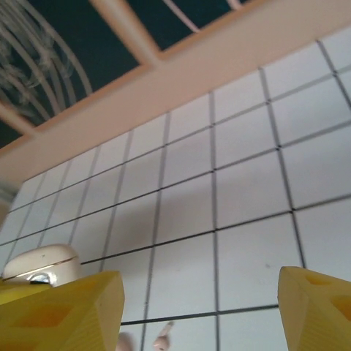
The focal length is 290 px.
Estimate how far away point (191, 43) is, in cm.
48.6
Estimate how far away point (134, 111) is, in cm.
60.3
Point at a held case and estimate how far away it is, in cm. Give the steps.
Position in the image: (40, 263)
Endpoints: (36, 248), (43, 282)
Span in the image = √((43 − 36)² + (282 − 248)²) = 35 px
Real span ≈ 2.5 cm
Depth = focal length × real span / span in the image = 290 × 2.5 / 35 = 20.7 cm
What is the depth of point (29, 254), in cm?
21.3
